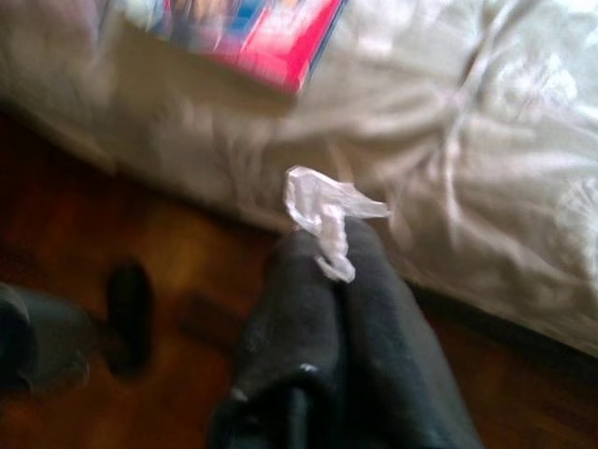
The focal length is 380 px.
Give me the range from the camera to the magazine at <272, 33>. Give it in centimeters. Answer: approx. 25.4 cm
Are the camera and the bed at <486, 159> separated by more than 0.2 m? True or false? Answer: true
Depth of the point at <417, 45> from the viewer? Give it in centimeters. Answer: approx. 26.4 cm
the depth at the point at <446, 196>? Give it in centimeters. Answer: approx. 27.1 cm
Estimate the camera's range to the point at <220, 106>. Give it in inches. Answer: approx. 10.8 in
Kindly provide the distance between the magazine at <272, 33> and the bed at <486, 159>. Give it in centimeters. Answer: approx. 17.3 cm
